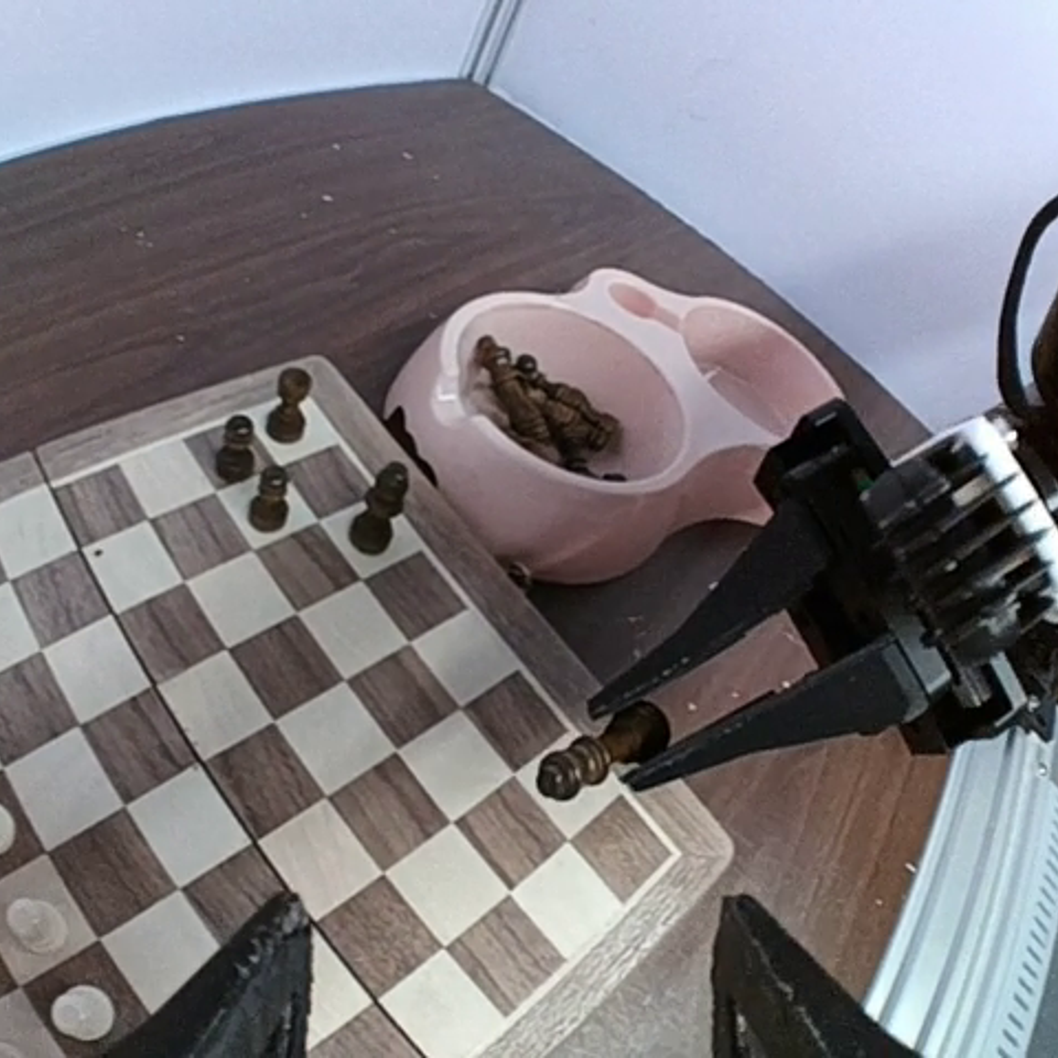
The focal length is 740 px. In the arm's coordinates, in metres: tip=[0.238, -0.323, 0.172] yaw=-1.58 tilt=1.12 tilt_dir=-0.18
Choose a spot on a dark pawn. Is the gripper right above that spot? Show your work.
Dark pawn: at (371, 530)
Spot straight below the gripper: (363, 991)
Error right in the picture ≈ -0.016 m
Error up in the picture ≈ 0.162 m
Picture right, in the arm's axes = (cos(yaw), sin(yaw)) = (cos(-1.58), sin(-1.58)) = (-0.009, -1.000)
Picture up, in the arm's axes = (-sin(yaw), cos(yaw)) = (1.000, -0.009)
Move = error right × picture right + error up × picture up = -0.016 × (-0.009, -1.000) + 0.162 × (1.000, -0.009) = (0.162, 0.015) m
Target = tip + move = (0.238, -0.323) + (0.162, 0.015) = (0.400, -0.308) m
Distance to move = √(0.162² + 0.015²) = 0.163 m
Lined up (within 0.02 m)? 0.163 ≥ 0.02, so no
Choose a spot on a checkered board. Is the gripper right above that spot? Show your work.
Checkered board: at (219, 715)
Spot straight below the gripper: (363, 991)
Error right in the picture ≈ -0.057 m
Error up in the picture ≈ 0.081 m
Picture right, in the arm's axes = (cos(yaw), sin(yaw)) = (cos(-1.58), sin(-1.58)) = (-0.009, -1.000)
Picture up, in the arm's axes = (-sin(yaw), cos(yaw)) = (1.000, -0.009)
Move = error right × picture right + error up × picture up = -0.057 × (-0.009, -1.000) + 0.081 × (1.000, -0.009) = (0.082, 0.056) m
Target = tip + move = (0.238, -0.323) + (0.082, 0.056) = (0.320, -0.267) m
Distance to move = √(0.082² + 0.056²) = 0.099 m
Lined up (within 0.02 m)? 0.099 ≥ 0.02, so no
